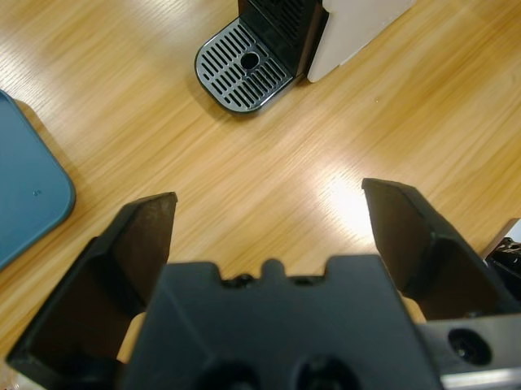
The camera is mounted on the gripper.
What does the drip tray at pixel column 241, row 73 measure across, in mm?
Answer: 85 mm
